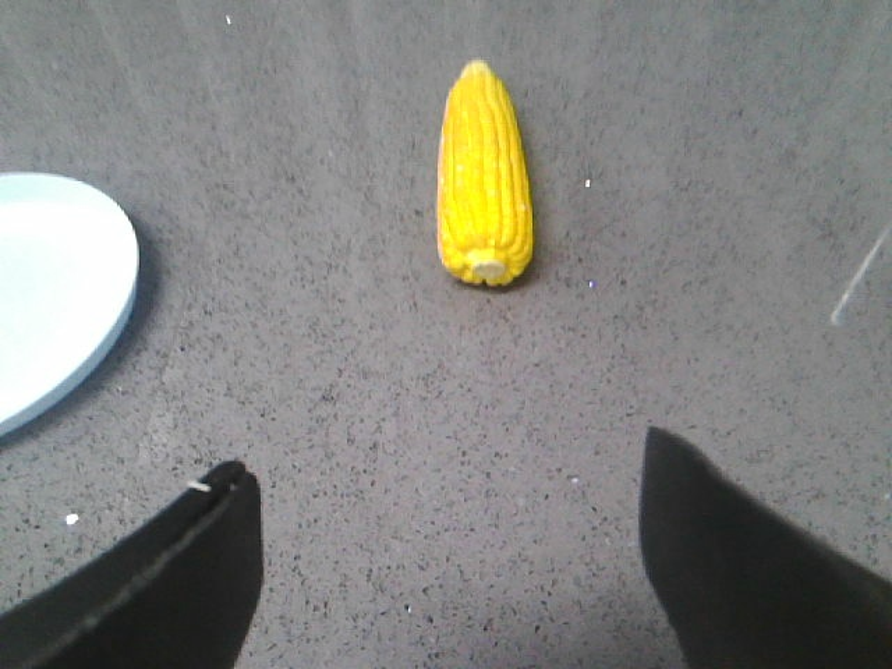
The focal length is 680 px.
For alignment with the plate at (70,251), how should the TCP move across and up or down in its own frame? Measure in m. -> 0.213 meters to the left, 0.030 meters down.
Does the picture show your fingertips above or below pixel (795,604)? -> Above.
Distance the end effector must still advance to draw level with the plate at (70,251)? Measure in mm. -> About 277 millimeters.
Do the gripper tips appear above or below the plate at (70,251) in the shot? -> Below.
